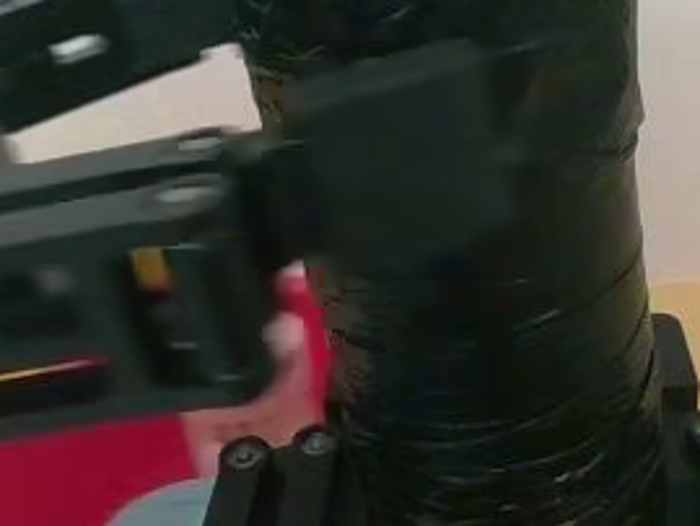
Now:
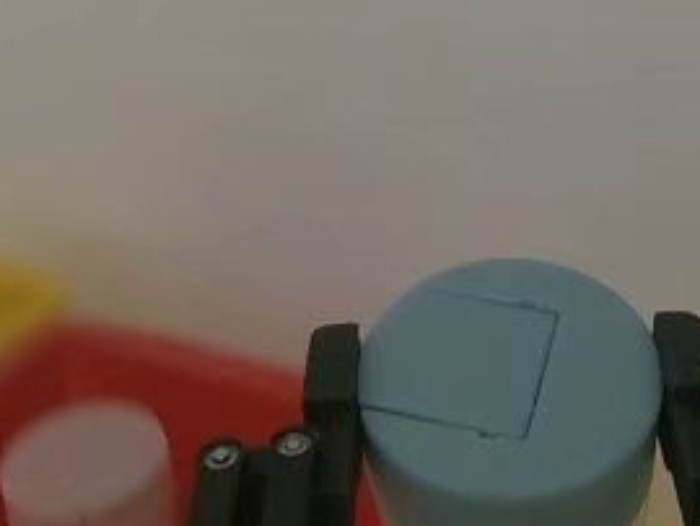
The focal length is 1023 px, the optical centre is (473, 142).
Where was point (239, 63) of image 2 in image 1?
hidden
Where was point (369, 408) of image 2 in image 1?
moved
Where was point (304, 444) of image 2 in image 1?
on the gripper
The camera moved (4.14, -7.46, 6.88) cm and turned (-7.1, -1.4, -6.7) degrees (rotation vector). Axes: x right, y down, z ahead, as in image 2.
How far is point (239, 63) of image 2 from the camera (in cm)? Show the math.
Same point in image 1: hidden, so can't triangulate
Depth ≈ 39.9 cm
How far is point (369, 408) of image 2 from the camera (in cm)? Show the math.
Same point in image 1: it moved, so can't triangulate
Depth ≈ 15.8 cm
